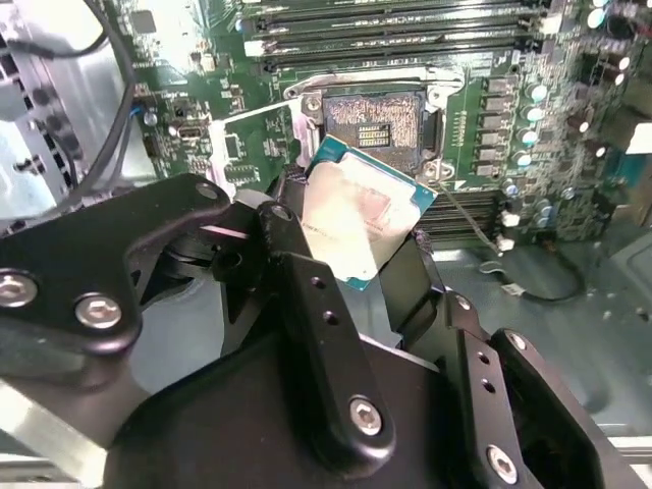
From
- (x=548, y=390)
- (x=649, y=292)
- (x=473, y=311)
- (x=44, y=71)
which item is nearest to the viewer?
(x=548, y=390)

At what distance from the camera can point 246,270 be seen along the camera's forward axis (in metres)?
0.107

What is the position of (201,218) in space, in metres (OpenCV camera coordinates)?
(-0.029, -0.006, 0.095)

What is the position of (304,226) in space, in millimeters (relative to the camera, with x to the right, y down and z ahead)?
(-7, -6, 146)

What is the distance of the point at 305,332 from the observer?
72 millimetres

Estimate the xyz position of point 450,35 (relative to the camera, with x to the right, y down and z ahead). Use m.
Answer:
(0.067, -0.110, 0.213)

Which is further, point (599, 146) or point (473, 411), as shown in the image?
point (599, 146)

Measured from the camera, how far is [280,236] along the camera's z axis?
10.2 centimetres

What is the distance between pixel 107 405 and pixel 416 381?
0.058m

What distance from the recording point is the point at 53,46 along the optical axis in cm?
23.3

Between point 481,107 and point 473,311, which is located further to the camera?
point 481,107

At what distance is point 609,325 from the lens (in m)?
0.230

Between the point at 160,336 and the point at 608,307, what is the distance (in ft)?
0.896

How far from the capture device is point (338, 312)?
0.081m

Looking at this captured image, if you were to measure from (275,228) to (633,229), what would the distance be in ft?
0.823

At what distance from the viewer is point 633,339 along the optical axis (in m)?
0.215

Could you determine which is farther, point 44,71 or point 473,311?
point 44,71

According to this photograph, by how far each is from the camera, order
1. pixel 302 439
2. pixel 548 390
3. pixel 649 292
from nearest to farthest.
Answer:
1. pixel 302 439
2. pixel 548 390
3. pixel 649 292

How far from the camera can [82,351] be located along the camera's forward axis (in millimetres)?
55

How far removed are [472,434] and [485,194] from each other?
22.4 cm

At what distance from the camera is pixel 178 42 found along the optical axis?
21.9cm

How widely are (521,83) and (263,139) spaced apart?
15.4 centimetres

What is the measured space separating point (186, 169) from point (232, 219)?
0.174m
